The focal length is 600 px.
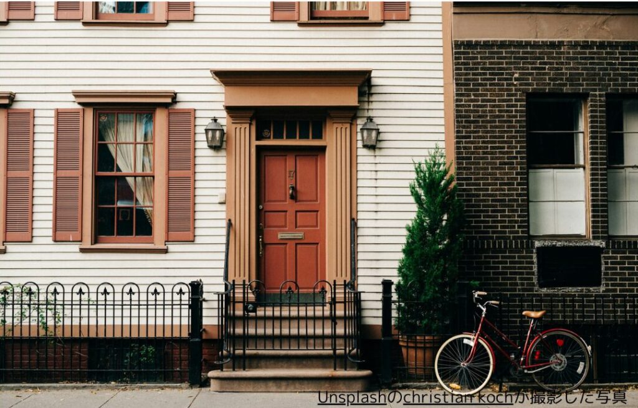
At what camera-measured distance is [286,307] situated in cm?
823

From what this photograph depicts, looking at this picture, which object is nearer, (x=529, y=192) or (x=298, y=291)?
(x=298, y=291)

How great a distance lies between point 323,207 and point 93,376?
3879mm

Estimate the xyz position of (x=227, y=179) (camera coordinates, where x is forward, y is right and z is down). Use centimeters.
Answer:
(842, -128, -34)

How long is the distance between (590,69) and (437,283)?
3.82 meters

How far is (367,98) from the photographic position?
851 cm

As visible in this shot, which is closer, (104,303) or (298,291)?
(298,291)

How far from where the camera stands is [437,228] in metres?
7.83

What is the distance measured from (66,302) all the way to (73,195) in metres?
1.49

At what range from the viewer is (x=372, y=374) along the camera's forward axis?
734cm

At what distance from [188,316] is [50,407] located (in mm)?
1969

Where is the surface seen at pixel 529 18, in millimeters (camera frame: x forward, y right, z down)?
(8484, 2979, -2614)

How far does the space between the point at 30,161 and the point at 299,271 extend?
13.4 ft

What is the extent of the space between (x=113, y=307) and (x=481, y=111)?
19.0ft

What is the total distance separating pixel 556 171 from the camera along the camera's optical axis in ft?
28.1

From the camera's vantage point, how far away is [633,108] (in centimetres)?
867

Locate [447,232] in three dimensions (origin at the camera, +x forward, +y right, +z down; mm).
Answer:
(7789, 1668, 372)

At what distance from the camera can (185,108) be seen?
848cm

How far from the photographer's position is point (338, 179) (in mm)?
8422

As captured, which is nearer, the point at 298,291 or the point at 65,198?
the point at 298,291

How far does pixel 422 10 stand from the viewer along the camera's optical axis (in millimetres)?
8578
